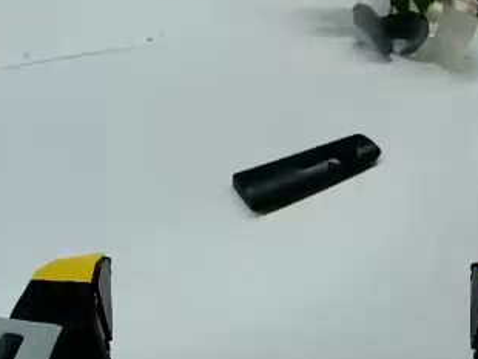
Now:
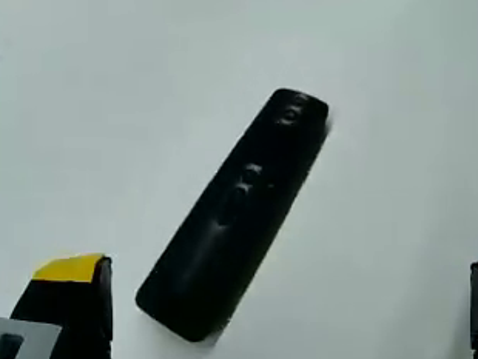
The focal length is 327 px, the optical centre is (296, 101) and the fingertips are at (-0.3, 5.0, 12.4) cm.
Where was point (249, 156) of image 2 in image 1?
[330, 154]
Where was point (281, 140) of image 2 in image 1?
[351, 157]
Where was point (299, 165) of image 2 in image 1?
[345, 172]
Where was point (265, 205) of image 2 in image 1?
[314, 179]
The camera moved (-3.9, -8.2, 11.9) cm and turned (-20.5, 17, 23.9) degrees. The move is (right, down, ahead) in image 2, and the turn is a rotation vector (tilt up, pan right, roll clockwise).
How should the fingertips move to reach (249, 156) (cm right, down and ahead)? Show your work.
Same point in image 1: (330, 154)
Lens distortion: small
Corrected for the turn = (330, 154) rotated by (20.5, -17, -23.9) degrees = (228, 40)
Shift in y = 40 - 156 = -116 px
Pixels from centre = 40 - 101 = -61 px
Depth = (focal length * move down - pixels from centre * move ahead) / shift = (327 * (-8.2) - (-61) * 11.9) / (-116) = (-2681.4 - (-725.9)) / (-116) = -1955.5 / (-116) = 16.9 cm
Right of the camera = (x - centre x) * depth / focal length = (249 - 296) * 16.9 / 327 = -2.4 cm
Down from the camera = (y - centre y) * depth / focal length = (156 - 101) * 16.9 / 327 = 2.8 cm
From the fingertips = (right, down, depth) - fingertips = (-2.4, 2.8, 16.9) - (-0.3, 5.0, 12.4) = (-2.1, -2.2, 4.5) cm
Between the fingers? no
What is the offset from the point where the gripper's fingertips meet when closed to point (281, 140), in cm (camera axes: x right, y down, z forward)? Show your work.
Same point in image 1: (351, 157)
Lens distortion: small
Corrected for the turn = (351, 157) rotated by (20.5, -17, -23.9) degrees = (248, 34)
Shift in y = 34 - 140 = -106 px
Pixels from centre = 34 - 101 = -67 px
Depth = (focal length * move down - pixels from centre * move ahead) / shift = (327 * (-8.2) - (-67) * 11.9) / (-106) = (-2681.4 - (-797.3)) / (-106) = -1884.1 / (-106) = 17.8 cm
Right of the camera = (x - centre x) * depth / focal length = (281 - 296) * 17.8 / 327 = -0.8 cm
Down from the camera = (y - centre y) * depth / focal length = (140 - 101) * 17.8 / 327 = 2.1 cm
From the fingertips = (right, down, depth) - fingertips = (-0.8, 2.1, 17.8) - (-0.3, 5.0, 12.4) = (-0.5, -2.9, 5.4) cm
Between the fingers? no
